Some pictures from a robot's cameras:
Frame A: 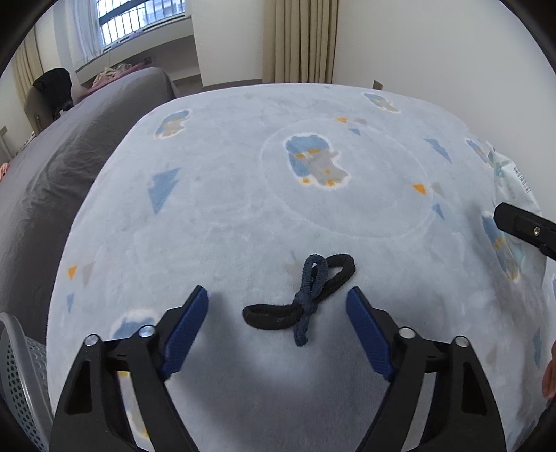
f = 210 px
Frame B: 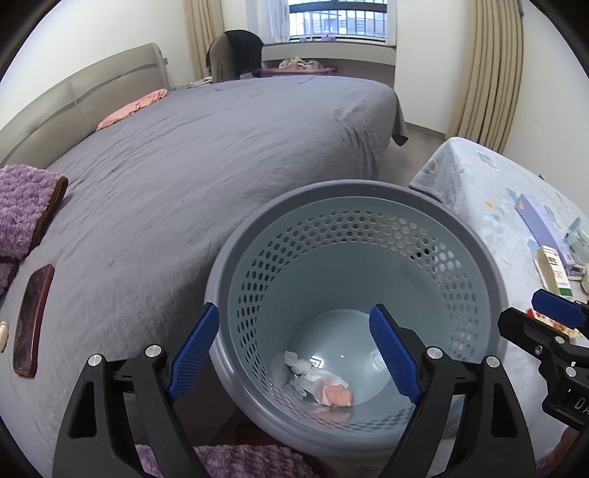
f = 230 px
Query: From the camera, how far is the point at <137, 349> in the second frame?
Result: 14.2 cm
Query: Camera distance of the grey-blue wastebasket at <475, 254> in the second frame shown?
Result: 17.1 cm
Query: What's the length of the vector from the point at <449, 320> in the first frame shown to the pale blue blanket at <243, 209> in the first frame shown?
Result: 17.4 cm
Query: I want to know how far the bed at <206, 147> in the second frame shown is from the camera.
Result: 31.6 cm
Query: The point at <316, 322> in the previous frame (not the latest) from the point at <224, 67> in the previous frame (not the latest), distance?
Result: 186.8 cm
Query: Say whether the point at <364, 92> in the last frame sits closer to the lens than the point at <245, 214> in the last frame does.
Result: nope
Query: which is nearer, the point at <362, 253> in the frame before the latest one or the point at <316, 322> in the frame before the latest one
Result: the point at <316, 322> in the frame before the latest one
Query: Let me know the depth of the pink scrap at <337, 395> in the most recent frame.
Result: 28.3 cm
